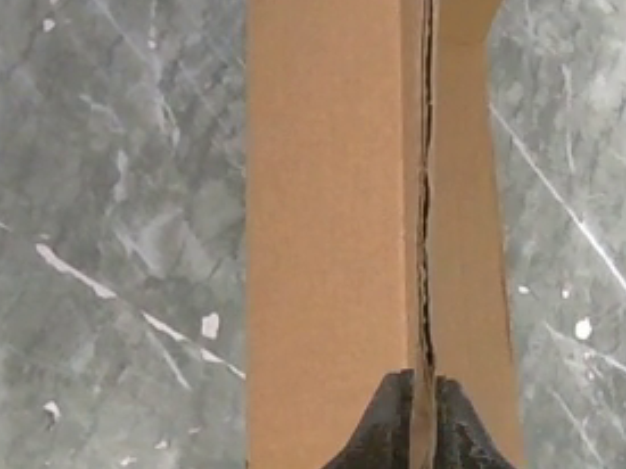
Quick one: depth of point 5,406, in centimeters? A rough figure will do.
30 cm
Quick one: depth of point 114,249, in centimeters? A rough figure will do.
32 cm
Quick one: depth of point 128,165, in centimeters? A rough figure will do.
33 cm
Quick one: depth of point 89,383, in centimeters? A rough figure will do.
31 cm
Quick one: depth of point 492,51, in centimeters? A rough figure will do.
36 cm
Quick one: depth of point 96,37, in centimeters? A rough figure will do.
34 cm
